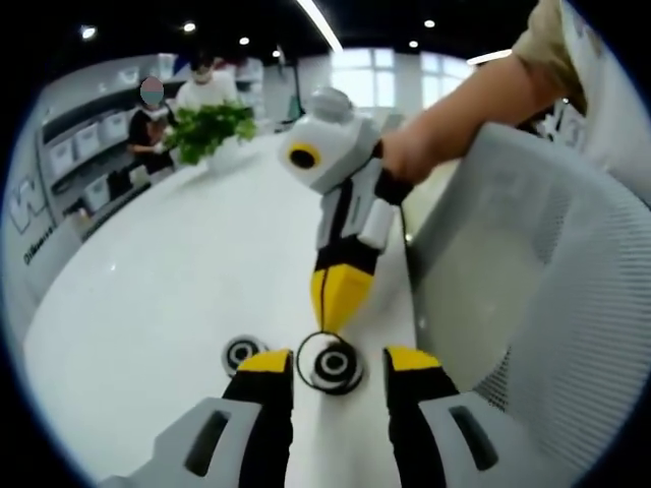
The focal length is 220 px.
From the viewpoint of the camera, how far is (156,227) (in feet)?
1.357

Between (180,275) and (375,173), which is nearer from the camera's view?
(375,173)

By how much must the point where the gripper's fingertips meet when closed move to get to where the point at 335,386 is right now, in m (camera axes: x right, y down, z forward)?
(-0.003, 0.040, 0.019)

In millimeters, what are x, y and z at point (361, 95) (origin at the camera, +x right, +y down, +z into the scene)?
(612, -3431, 3877)

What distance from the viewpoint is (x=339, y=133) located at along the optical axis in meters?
0.143

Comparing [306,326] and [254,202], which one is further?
[254,202]

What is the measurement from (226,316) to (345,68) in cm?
529.8

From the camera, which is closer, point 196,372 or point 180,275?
point 196,372

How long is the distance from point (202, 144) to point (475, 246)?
0.810 metres

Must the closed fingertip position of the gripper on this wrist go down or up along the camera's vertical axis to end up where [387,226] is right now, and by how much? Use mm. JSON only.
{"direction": "up", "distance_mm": 75}

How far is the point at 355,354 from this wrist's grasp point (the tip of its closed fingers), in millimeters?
44

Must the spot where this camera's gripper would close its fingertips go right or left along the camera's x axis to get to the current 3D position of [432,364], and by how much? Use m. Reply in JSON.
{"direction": "right", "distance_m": 0.042}

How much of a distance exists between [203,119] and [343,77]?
4668 millimetres

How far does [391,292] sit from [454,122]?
0.656 feet

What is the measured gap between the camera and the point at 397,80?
3.535 meters

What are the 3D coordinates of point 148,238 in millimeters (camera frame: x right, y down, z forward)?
(-440, -27, 372)

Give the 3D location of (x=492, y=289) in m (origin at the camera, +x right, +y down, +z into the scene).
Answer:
(0.143, 0.035, 0.155)

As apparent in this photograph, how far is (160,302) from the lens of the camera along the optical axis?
0.724ft

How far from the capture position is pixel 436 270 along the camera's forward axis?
0.240 m

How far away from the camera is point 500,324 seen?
0.440 feet

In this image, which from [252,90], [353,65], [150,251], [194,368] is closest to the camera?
[194,368]

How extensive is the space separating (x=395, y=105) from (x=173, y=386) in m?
5.248

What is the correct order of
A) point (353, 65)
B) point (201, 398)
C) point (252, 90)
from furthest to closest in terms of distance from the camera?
1. point (353, 65)
2. point (252, 90)
3. point (201, 398)

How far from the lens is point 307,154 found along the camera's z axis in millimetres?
160

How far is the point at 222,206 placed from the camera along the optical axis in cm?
44.1

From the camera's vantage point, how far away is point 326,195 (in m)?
0.210

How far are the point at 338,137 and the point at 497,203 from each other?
0.161 meters
